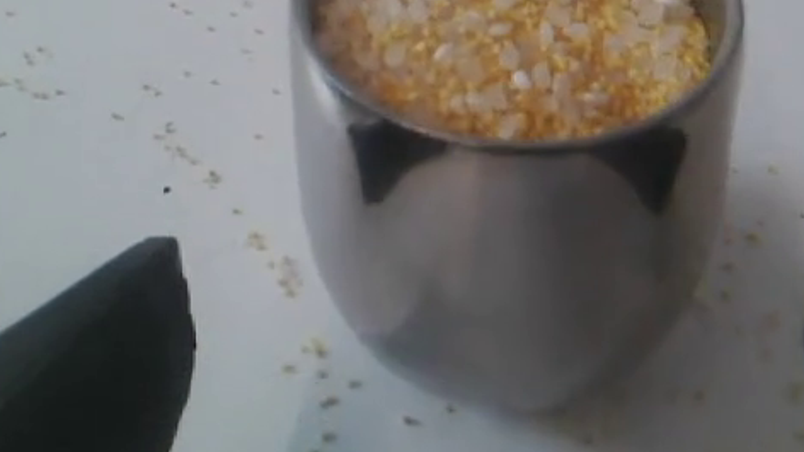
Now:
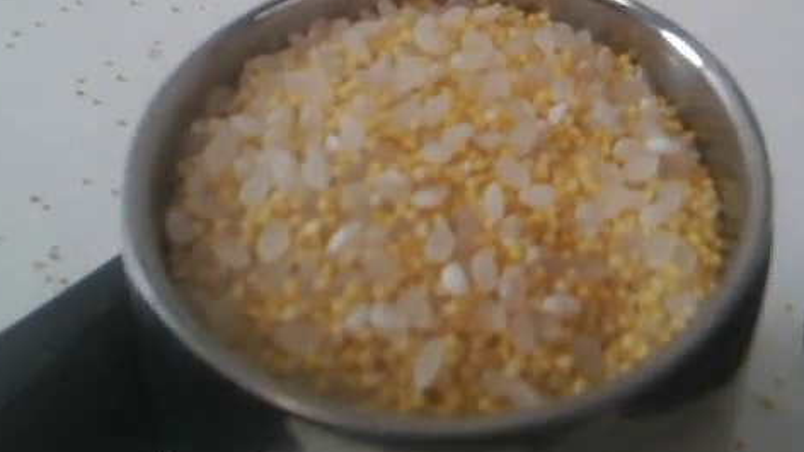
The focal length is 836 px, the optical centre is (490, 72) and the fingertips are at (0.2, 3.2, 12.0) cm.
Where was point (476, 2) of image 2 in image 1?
out of view
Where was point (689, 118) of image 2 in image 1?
out of view
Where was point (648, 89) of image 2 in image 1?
out of view
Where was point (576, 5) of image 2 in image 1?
out of view
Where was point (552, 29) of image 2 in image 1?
out of view
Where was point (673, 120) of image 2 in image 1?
out of view
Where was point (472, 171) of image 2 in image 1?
[529, 13]
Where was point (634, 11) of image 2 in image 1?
out of view
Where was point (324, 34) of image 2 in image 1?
out of view
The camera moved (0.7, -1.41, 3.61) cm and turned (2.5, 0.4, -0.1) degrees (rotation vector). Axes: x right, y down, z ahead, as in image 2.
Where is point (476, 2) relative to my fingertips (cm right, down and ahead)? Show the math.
Match in image 1: out of view, so can't triangulate
Estimated depth ≈ 11.5 cm
Right of the camera = (x − centre x) × depth ÷ focal length = (476 − 490) × 11.5 ÷ 836 = -0.2 cm
Down from the camera = (y − centre y) × depth ÷ focal length = (2 − 72) × 11.5 ÷ 836 = -1.0 cm
Offset = (right, down, depth) − fingertips = (-0.2, -1.0, 11.5) − (0.2, 3.2, 12.0) = (-0.4, -4.2, -0.5) cm
Would closing now pinch that exact spot? no
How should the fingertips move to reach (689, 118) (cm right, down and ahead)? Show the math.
Match in image 1: out of view, so can't triangulate
Estimated depth ≈ 10.2 cm
Right of the camera = (x − centre x) × depth ÷ focal length = (689 − 490) × 10.2 ÷ 836 = 2.4 cm
Down from the camera = (y − centre y) × depth ÷ focal length = (118 − 72) × 10.2 ÷ 836 = 0.6 cm
Offset = (right, down, depth) − fingertips = (2.4, 0.6, 10.2) − (0.2, 3.2, 12.0) = (2.2, -2.6, -1.8) cm
Would closing now pinch that exact spot? no
